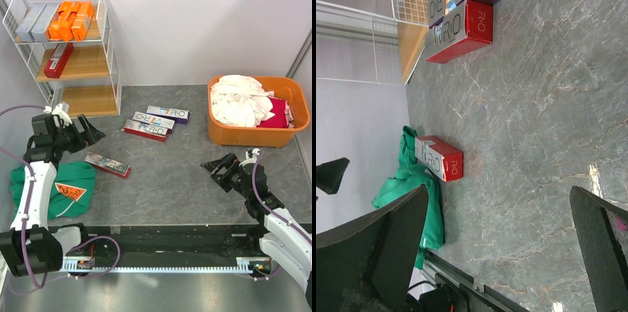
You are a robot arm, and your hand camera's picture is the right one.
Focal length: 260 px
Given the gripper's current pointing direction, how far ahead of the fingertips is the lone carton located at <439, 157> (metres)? 0.211 metres.
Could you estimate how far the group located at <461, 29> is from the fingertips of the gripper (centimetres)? 27.0 centimetres.
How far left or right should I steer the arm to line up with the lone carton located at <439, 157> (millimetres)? Left 108 millimetres.
